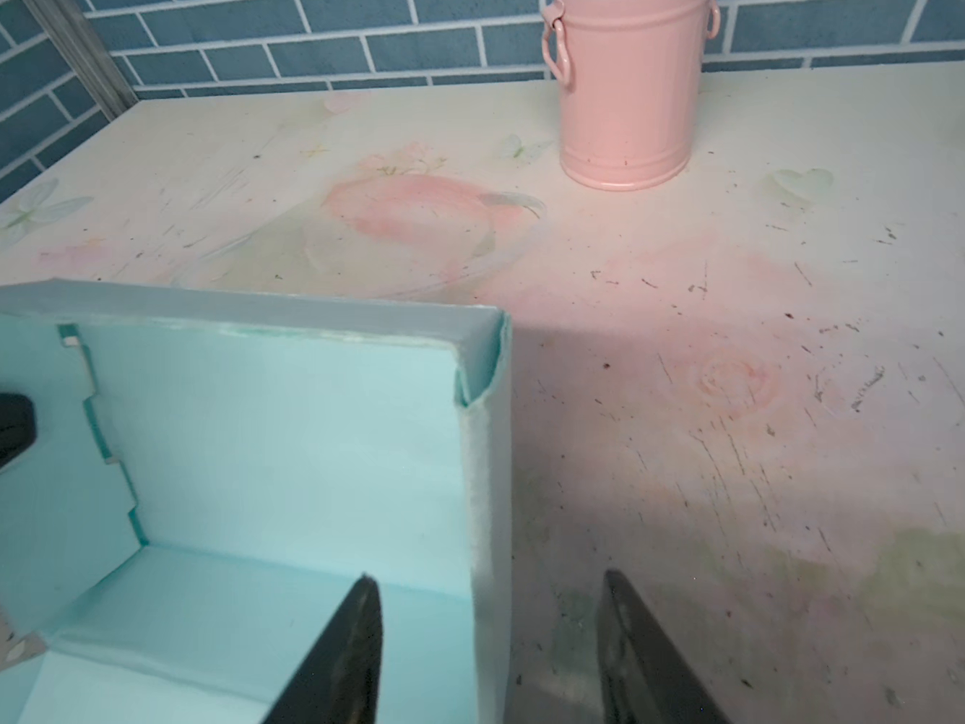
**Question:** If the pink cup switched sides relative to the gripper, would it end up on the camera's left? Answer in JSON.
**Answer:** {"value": "yes"}

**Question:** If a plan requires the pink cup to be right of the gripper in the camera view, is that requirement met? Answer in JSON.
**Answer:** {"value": "yes"}

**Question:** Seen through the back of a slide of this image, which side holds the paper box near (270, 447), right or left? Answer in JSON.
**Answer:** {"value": "right"}

